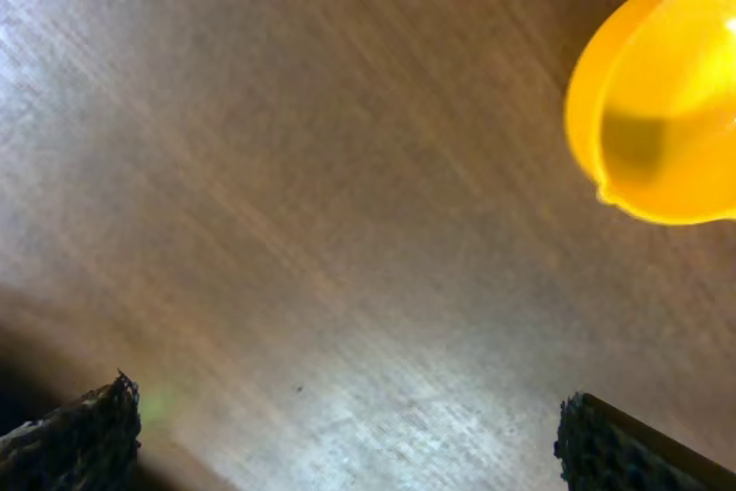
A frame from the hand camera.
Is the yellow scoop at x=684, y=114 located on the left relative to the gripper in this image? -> no
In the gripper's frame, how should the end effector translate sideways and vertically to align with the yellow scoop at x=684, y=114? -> 0.102 metres right; 0.049 metres up.
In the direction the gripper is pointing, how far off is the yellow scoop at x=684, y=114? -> 0.073 metres forward.
